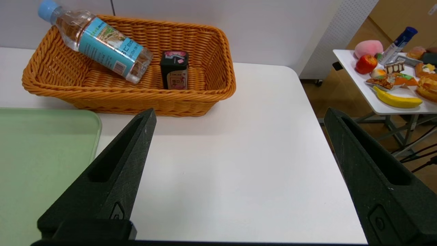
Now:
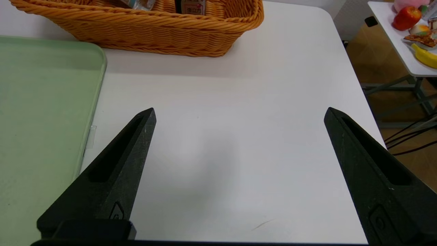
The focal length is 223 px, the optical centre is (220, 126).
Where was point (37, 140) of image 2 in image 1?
[37, 204]
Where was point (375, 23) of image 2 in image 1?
[341, 67]
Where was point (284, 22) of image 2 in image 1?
[257, 80]
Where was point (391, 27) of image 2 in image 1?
[354, 71]
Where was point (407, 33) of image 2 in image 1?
[369, 76]
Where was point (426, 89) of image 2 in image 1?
[396, 121]
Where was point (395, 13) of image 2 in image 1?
[356, 60]
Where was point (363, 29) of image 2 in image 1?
[334, 69]
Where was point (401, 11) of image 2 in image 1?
[360, 59]
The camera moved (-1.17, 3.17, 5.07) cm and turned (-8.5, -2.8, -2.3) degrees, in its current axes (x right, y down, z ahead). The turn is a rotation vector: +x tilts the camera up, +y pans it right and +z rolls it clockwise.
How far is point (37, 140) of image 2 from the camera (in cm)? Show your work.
Same point in image 1: (37, 204)
Lens distortion: small
Without the rotation = (37, 204) rotated by (8.5, 2.8, 2.3) degrees = (59, 160)
Shift in x = 59 - 37 = 22 px
Pixels from centre = 59 - 220 = -161 px
Depth = (focal length × move right - pixels from centre × move ahead) / shift = (223 × (-1.17) - (-161) × 5.07) / 22 = (-260.91 - (-816.27)) / 22 = 555.36 / 22 = 25.2 cm
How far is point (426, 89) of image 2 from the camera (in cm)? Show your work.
Same point in image 1: (396, 121)
Lens distortion: small
Without the rotation = (396, 121) rotated by (8.5, 2.8, 2.3) degrees = (418, 94)
Shift in x = 418 - 426 = -8 px, too small to triangulate
Depth ≈ 151.5 cm
